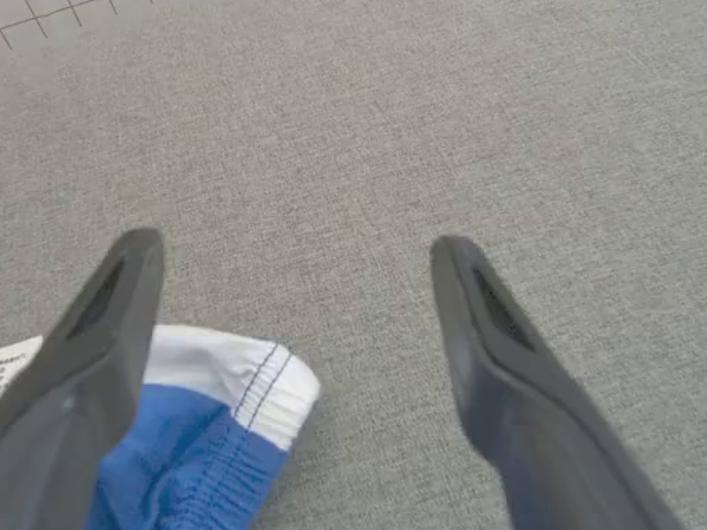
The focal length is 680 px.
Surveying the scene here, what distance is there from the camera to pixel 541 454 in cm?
7.7

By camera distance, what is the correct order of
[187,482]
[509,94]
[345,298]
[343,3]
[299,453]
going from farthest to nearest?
1. [343,3]
2. [509,94]
3. [345,298]
4. [299,453]
5. [187,482]

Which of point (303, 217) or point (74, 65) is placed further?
point (74, 65)

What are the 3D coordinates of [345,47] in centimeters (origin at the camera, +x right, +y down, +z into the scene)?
(-0.3, -9.7, 30.1)

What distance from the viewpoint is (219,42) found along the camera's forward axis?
0.320 metres

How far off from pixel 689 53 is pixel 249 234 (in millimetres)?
186

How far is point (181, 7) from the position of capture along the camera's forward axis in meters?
0.357

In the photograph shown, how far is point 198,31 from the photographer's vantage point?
0.332 m

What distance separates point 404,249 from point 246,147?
0.264ft

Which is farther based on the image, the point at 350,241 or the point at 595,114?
the point at 595,114

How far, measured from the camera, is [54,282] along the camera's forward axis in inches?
9.22

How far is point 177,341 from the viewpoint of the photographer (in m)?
0.185

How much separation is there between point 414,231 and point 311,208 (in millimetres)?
37

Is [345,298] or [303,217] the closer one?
[345,298]

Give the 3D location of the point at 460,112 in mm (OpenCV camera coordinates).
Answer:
(41, -59, 265)

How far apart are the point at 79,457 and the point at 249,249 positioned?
0.525 feet

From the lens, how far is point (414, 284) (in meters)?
0.220

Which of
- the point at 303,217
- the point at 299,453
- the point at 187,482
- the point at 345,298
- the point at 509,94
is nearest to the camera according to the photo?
the point at 187,482

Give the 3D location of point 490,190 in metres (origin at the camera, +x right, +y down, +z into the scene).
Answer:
(0.047, -0.026, 0.240)

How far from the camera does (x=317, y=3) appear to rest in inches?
13.07

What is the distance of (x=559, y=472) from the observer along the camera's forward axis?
0.245ft

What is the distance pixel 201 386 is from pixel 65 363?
0.100 metres

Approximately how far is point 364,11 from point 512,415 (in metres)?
0.272
